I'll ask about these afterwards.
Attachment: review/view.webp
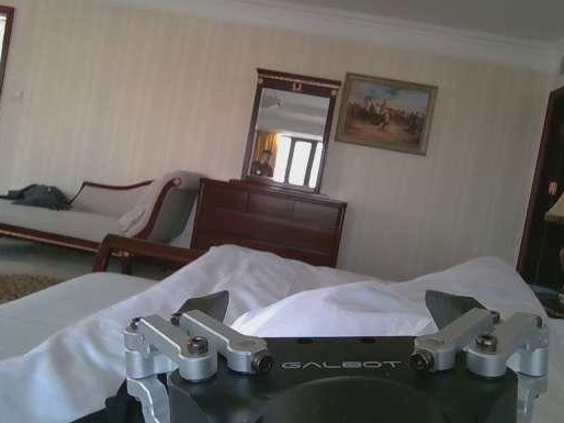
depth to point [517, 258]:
360 centimetres
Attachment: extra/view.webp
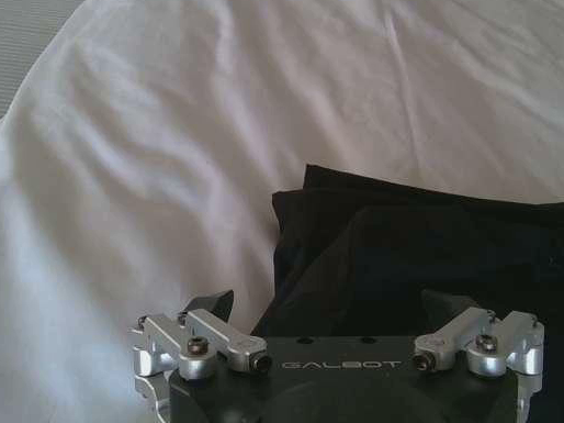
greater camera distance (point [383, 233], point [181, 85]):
point [181, 85]
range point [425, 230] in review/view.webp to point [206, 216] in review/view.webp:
184 centimetres
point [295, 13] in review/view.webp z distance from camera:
372 centimetres
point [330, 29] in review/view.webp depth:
370 centimetres
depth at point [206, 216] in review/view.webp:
340 centimetres
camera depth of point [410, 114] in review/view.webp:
365 centimetres
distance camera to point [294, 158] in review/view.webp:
374 centimetres
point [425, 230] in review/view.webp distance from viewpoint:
368 centimetres
